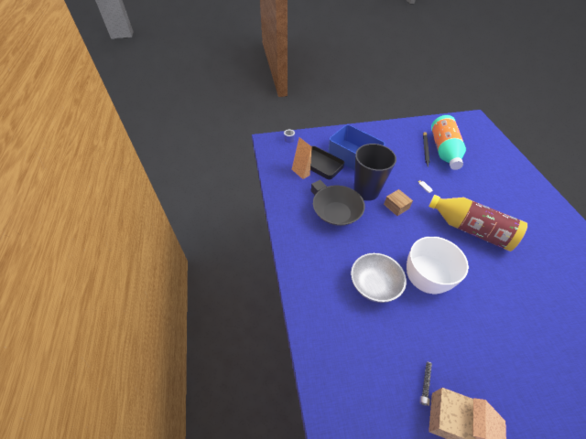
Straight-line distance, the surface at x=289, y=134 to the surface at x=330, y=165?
around 16.7 centimeters

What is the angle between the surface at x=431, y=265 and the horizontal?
around 0°

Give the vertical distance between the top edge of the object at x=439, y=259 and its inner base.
around 5.7 centimeters

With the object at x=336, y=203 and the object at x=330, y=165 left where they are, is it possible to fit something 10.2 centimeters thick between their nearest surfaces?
no

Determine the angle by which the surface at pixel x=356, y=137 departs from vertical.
around 0°

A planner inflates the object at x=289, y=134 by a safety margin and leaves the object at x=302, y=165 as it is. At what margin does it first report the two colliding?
around 9.8 centimeters

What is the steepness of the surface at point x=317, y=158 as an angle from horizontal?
around 0°

